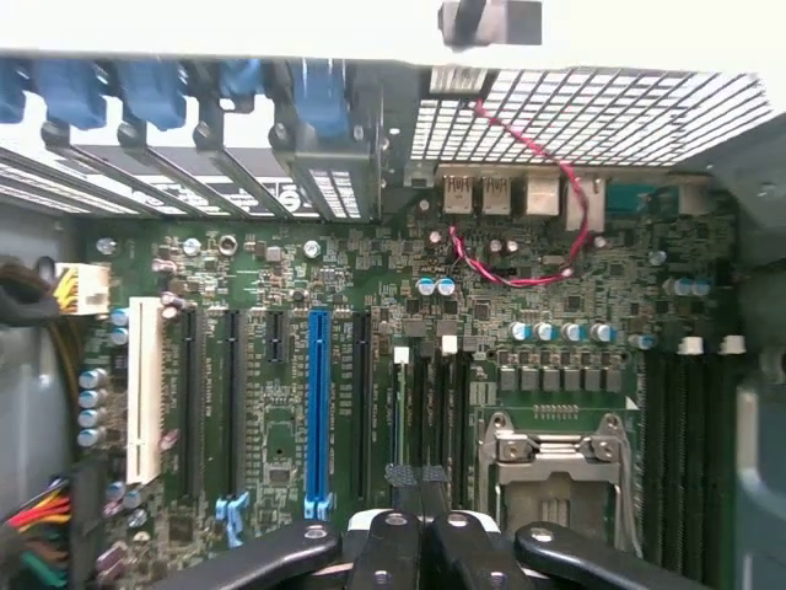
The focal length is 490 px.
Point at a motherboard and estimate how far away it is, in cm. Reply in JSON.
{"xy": [334, 359], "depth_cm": 24.0}
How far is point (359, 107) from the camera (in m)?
0.128
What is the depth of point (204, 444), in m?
0.238
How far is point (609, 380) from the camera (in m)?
0.236
